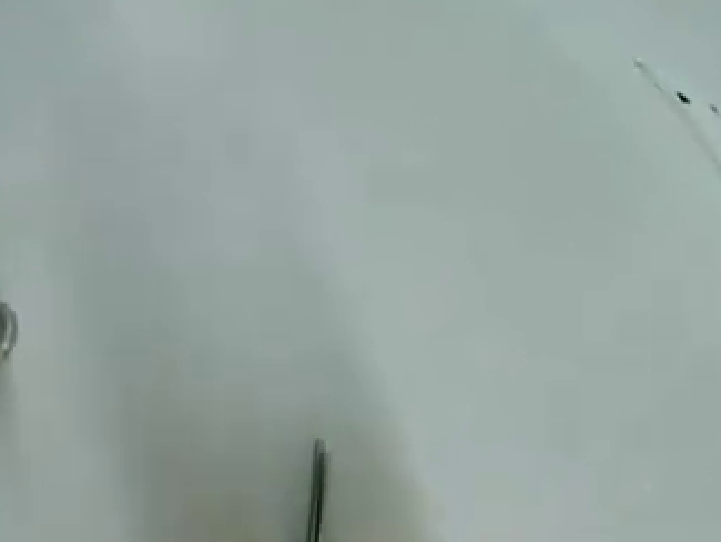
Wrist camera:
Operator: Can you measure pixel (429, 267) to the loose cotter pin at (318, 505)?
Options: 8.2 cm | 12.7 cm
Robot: 8.2 cm
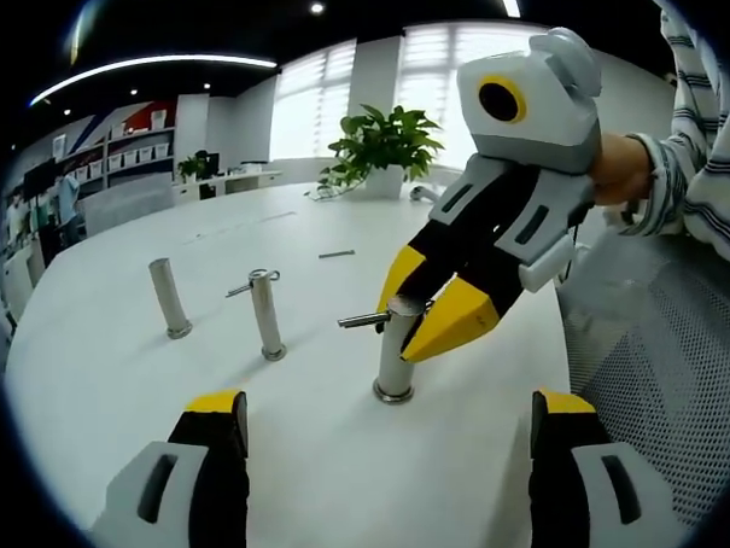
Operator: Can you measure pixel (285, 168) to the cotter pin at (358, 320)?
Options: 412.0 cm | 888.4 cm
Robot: 412.0 cm
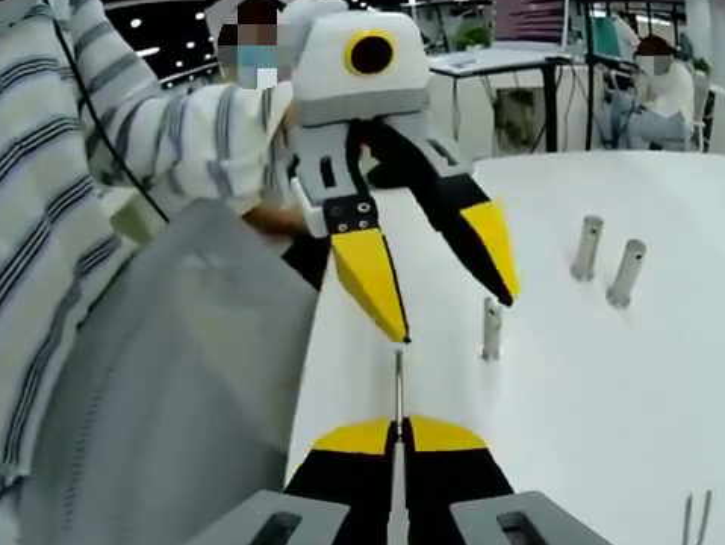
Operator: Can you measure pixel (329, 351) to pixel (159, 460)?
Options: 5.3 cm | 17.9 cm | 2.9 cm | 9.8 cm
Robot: 17.9 cm
